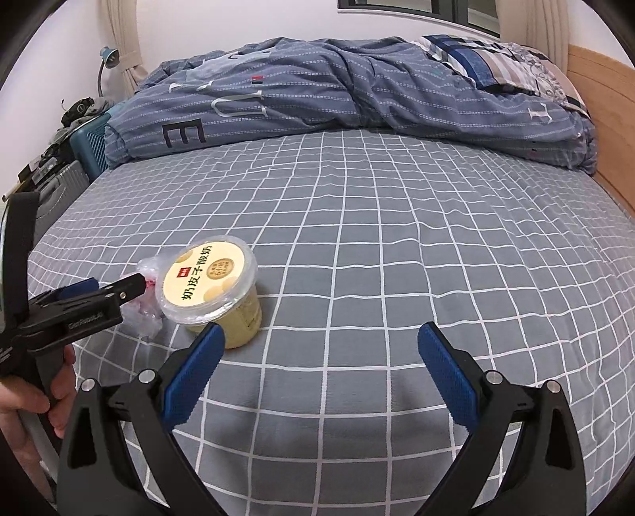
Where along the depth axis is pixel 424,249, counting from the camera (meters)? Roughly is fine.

0.27 meters

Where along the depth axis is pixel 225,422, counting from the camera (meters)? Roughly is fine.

0.14 meters

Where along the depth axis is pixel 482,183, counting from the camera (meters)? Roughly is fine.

0.39 meters

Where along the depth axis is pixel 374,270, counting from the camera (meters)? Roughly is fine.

0.25 meters

